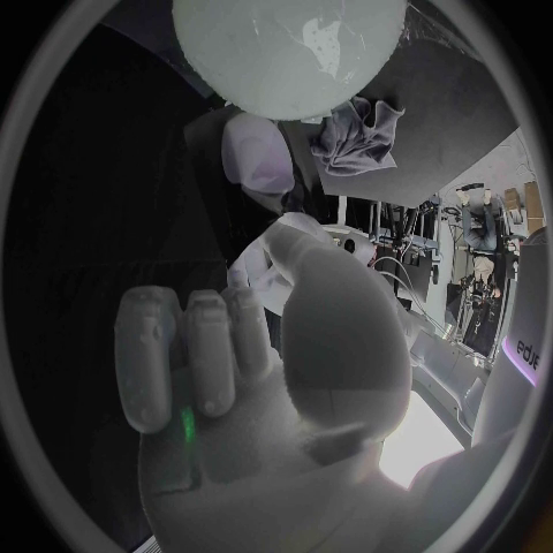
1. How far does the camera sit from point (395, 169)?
316 millimetres.
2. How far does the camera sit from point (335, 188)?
536 millimetres.
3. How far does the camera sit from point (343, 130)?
261 millimetres.
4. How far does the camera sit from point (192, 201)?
575 millimetres.
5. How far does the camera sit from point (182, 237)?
565 millimetres.
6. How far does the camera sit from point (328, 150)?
317 millimetres.
